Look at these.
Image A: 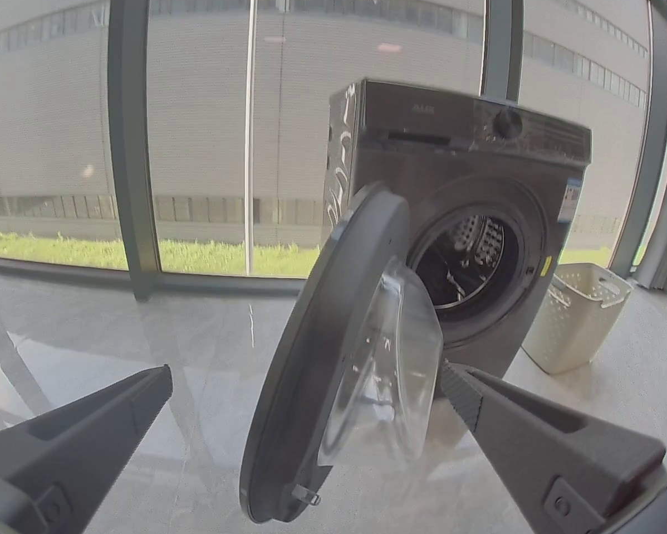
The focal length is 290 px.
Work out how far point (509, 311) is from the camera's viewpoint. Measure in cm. 72.8 cm
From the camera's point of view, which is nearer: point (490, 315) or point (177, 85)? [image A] point (490, 315)
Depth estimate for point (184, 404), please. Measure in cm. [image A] 74.3 cm
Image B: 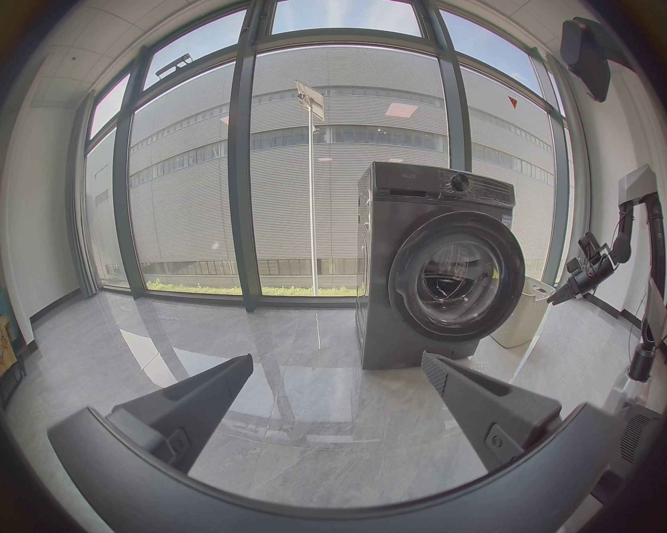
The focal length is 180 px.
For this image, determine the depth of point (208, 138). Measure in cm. 97.8 cm
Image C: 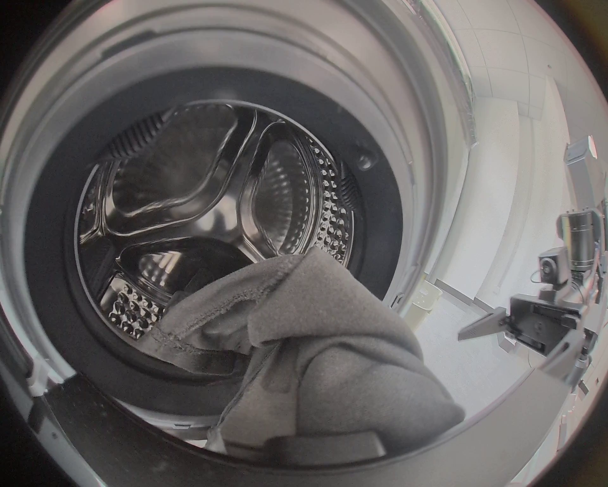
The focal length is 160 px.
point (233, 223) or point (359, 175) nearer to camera point (359, 175)
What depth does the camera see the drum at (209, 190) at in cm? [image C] 28.1 cm
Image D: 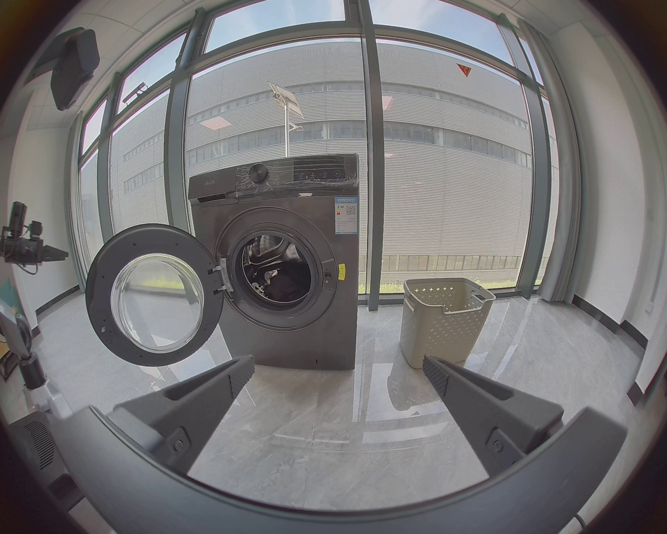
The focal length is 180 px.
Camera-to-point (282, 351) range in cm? 70.4 cm
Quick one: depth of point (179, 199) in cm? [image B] 111.9 cm
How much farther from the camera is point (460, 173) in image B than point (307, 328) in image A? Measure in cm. 28.1 cm
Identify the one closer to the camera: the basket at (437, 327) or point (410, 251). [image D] the basket at (437, 327)
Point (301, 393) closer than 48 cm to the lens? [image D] no
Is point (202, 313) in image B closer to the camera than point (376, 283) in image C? no
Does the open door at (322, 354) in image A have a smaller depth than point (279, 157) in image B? yes
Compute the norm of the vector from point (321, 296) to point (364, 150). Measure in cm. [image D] 94.1 cm
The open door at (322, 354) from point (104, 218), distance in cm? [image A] 134.7 cm
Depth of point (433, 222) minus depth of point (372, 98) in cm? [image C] 10.4 cm
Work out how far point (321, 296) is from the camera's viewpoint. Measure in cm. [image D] 61.4 cm
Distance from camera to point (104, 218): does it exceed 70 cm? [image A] yes
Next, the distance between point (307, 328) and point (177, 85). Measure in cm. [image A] 112.7 cm
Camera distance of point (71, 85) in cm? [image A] 74.0 cm
